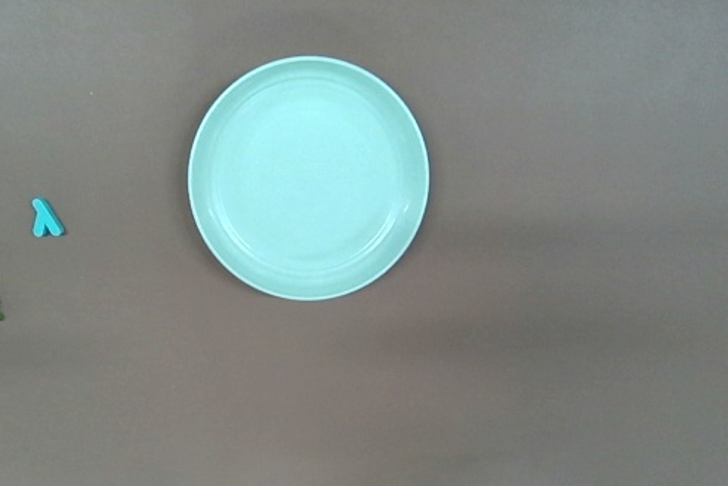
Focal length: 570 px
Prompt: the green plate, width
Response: 199mm

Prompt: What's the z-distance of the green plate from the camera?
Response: 490mm

